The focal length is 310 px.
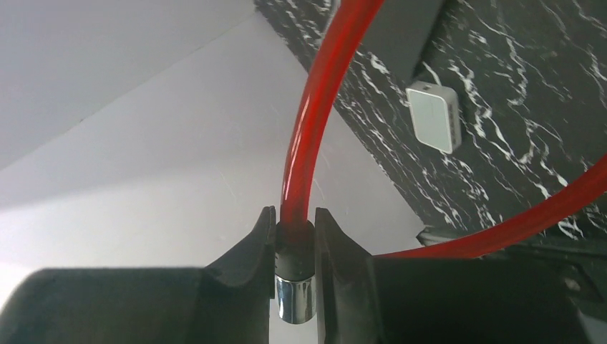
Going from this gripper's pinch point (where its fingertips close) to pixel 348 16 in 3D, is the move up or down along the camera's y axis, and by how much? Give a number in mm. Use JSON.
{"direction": "up", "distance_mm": 67}

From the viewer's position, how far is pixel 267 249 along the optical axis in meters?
0.094

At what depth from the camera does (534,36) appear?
292 millimetres

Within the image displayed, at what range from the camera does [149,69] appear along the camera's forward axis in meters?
0.763

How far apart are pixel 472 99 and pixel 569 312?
0.430 m

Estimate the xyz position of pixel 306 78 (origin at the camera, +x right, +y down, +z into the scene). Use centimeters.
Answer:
(0.5, -24.8, 79.8)

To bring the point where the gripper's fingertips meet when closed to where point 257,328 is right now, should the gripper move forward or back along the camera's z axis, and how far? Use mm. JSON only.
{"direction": "back", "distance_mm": 88}

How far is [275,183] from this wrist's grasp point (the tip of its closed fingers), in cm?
64.6

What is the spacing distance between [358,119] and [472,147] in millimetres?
285

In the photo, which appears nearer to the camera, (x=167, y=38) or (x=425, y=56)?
(x=425, y=56)

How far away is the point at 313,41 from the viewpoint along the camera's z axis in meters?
0.644

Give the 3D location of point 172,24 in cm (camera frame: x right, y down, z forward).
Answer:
(-30.4, -34.8, 71.3)

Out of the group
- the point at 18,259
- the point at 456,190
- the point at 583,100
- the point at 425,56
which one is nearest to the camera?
the point at 583,100

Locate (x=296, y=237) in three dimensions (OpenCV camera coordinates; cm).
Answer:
(-0.3, 2.6, 13.0)

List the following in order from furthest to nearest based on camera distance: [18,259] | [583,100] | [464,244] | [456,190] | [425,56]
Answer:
[18,259] > [456,190] > [425,56] > [583,100] > [464,244]

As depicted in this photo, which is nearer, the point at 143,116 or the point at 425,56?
the point at 425,56

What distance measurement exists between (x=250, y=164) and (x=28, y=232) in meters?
0.517

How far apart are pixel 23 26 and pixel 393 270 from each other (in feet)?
2.973

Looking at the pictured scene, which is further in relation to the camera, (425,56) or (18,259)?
(18,259)

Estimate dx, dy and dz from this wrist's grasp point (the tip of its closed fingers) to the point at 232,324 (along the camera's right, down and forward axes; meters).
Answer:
(-0.004, 0.007, -0.098)

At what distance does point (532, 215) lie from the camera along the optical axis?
16.2 centimetres

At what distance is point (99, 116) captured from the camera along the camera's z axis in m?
0.741

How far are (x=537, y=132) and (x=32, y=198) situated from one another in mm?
956

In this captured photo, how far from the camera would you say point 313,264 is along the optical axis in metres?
0.129

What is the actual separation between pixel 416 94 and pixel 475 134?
99mm

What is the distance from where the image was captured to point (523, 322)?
0.100ft

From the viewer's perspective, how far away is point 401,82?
1.628 ft
